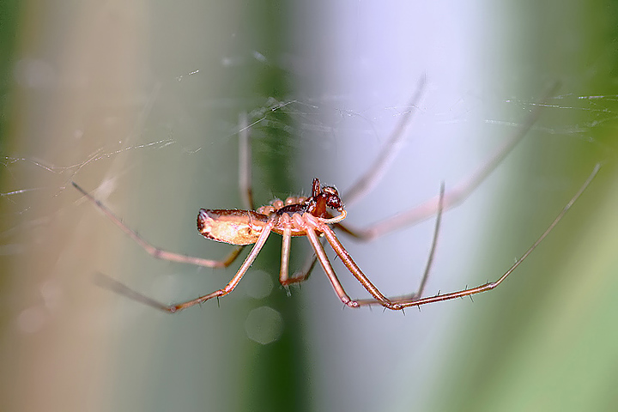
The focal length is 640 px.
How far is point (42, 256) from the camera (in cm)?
2.7
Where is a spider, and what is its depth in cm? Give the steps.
Pixel: (321, 227)
Edge pixels: (102, 278), (591, 179)
Apparent size = sqrt((591 - 102)^2 + (278 - 179)^2) = 499 px
Physical size ≈ 1.9 cm
Distance from the camera = focal length * physical size / apparent size = 640 * 1.9 / 499 = 2.4 cm
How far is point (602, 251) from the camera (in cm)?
1.8
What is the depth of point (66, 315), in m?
0.027
